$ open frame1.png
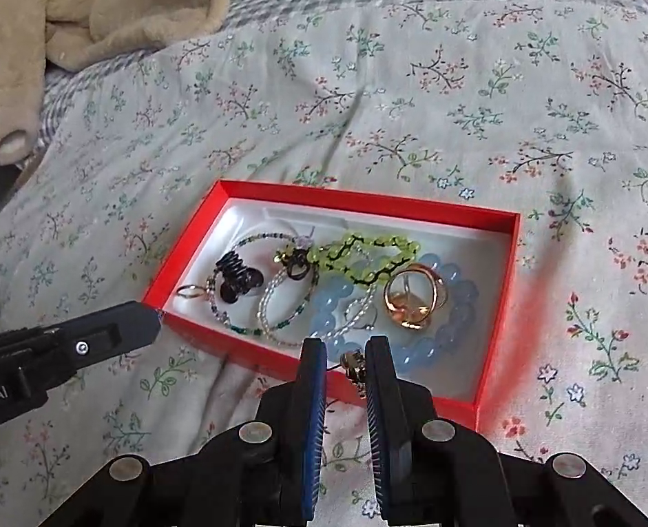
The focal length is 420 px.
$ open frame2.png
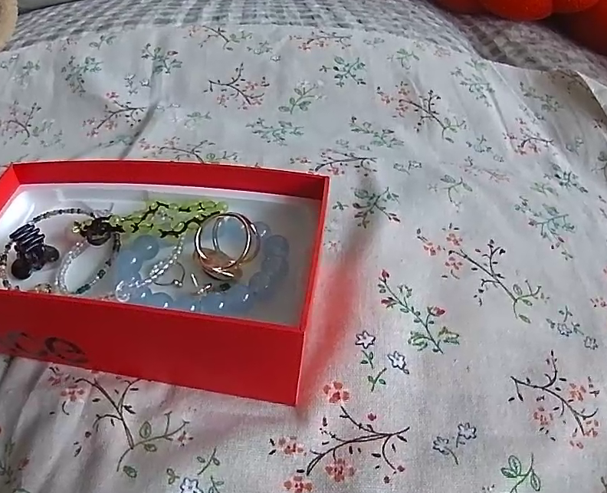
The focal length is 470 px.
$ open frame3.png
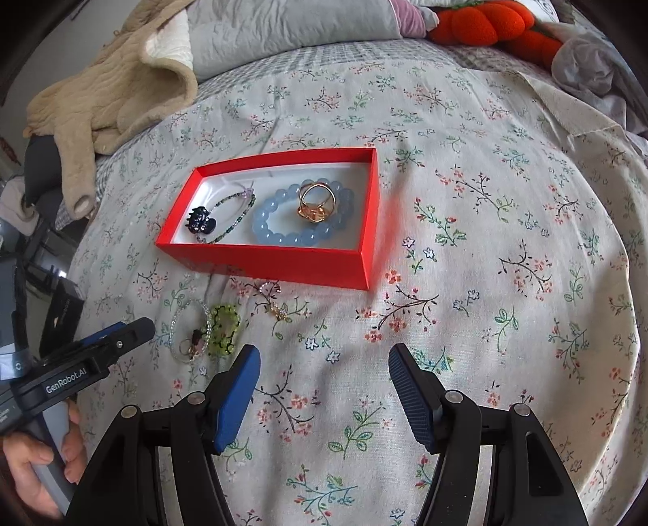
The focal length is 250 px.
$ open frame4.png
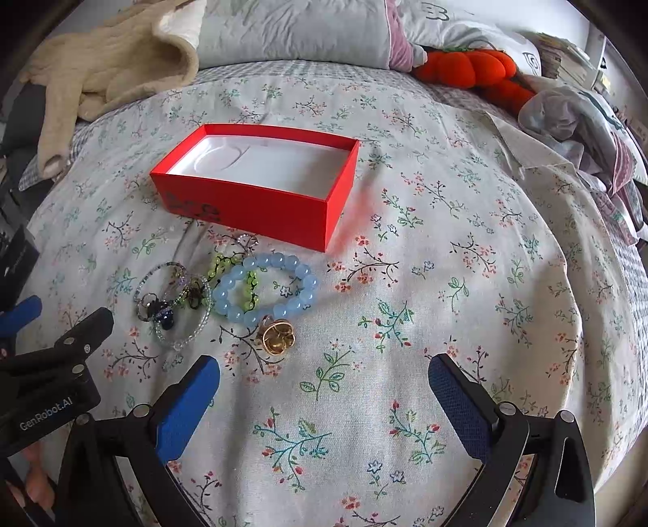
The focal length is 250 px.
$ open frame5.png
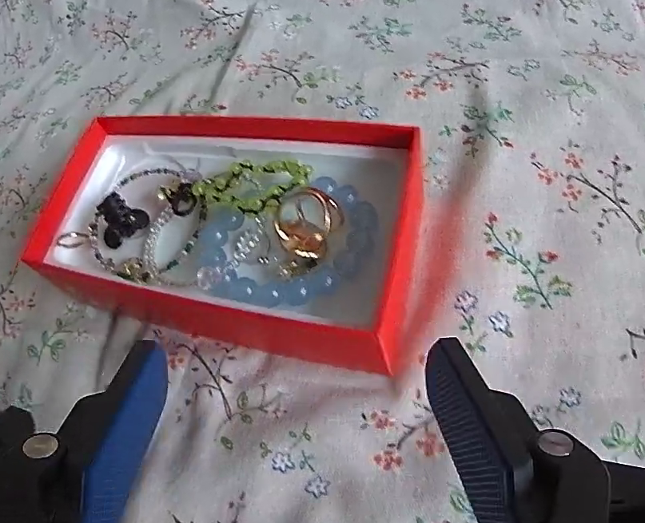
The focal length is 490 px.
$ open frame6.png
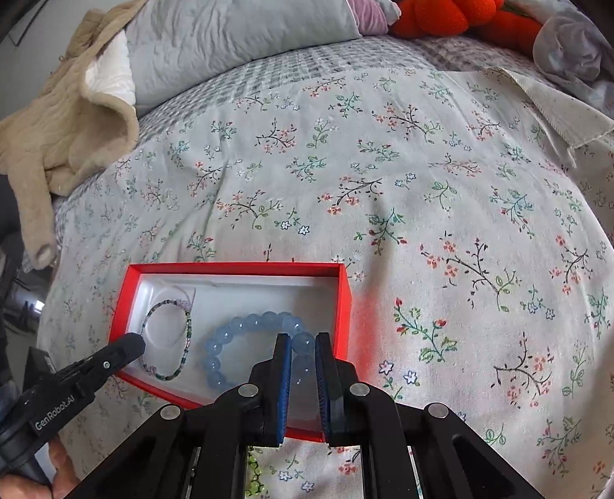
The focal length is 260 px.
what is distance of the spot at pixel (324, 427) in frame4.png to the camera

5.4 inches.

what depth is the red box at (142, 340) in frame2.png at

7.0 inches.

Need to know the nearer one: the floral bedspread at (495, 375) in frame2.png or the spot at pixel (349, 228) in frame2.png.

The floral bedspread at (495, 375) in frame2.png.

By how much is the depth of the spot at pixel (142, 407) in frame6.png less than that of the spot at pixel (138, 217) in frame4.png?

1.7 inches.

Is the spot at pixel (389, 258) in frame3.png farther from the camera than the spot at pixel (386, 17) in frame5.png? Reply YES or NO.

NO.

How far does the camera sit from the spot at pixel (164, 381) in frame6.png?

5.5 inches.

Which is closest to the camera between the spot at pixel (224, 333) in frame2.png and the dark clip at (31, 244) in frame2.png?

The spot at pixel (224, 333) in frame2.png.

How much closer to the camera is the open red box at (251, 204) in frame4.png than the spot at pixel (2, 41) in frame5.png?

11.0 inches.

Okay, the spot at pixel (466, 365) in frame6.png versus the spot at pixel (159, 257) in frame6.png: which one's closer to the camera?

The spot at pixel (466, 365) in frame6.png.

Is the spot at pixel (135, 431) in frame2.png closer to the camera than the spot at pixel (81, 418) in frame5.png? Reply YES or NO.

NO.

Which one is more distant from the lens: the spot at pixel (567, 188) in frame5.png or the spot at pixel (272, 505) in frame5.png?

The spot at pixel (567, 188) in frame5.png.

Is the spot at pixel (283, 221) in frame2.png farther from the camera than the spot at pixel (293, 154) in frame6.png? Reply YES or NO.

NO.

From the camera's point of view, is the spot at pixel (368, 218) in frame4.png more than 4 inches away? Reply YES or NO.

YES.

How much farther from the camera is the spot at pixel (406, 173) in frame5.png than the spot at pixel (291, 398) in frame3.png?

1.6 inches.

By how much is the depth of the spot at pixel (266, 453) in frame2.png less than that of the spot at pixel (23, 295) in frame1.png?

7.0 inches.

